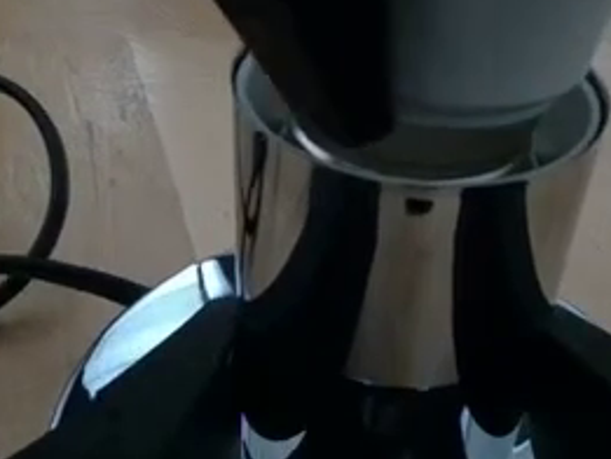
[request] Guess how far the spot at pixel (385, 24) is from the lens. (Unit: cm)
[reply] I'd say 6.2 cm.
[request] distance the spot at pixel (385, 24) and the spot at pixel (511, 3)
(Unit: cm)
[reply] approx 1.0 cm
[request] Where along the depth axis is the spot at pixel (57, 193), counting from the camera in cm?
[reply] The spot at pixel (57, 193) sits about 18.5 cm away.
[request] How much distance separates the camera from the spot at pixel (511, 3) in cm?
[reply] Depth: 6.0 cm.
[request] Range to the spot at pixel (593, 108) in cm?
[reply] It's about 7.7 cm away.
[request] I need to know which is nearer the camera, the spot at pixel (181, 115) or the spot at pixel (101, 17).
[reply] The closer one is the spot at pixel (181, 115).
